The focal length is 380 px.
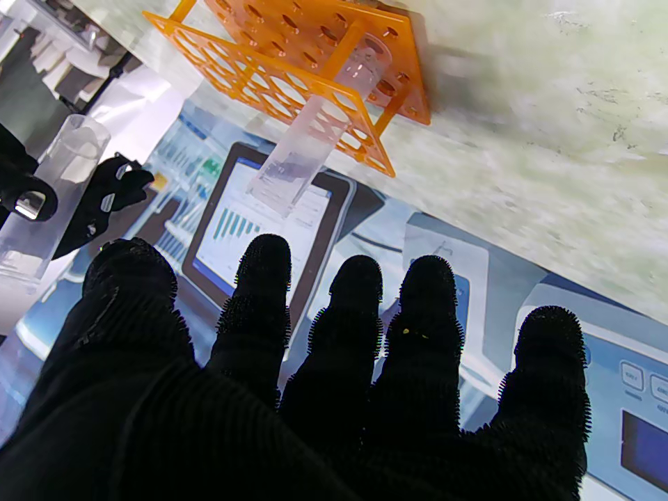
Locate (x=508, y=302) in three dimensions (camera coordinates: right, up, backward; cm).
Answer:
(26.7, -7.9, -60.3)

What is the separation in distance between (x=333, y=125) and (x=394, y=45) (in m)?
0.06

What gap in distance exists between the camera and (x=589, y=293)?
563 mm

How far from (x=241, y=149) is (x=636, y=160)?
0.91 meters

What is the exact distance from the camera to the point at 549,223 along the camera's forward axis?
0.33m

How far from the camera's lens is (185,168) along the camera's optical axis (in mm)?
1018

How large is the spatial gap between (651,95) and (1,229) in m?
0.33

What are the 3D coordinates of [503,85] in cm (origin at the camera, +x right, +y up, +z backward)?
(8.9, 8.7, -20.6)

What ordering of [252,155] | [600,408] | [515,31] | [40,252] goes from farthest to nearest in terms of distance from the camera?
1. [252,155]
2. [600,408]
3. [40,252]
4. [515,31]

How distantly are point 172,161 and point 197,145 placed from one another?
0.277 ft

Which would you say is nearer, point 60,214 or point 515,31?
point 515,31

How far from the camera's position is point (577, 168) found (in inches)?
9.07

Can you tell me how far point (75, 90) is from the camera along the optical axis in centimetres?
137.6

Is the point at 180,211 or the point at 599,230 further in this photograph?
the point at 180,211

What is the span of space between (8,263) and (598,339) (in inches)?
25.60

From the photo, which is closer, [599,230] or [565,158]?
[565,158]

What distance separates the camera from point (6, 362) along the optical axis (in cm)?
97.9

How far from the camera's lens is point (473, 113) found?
0.806 ft

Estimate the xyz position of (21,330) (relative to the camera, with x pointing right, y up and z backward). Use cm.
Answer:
(-87.3, -22.2, -100.1)

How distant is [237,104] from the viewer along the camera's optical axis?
0.65m

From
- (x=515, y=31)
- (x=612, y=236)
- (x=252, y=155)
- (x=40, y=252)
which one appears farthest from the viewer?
(x=252, y=155)

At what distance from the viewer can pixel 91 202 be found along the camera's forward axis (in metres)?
0.24

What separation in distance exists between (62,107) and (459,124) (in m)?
1.67
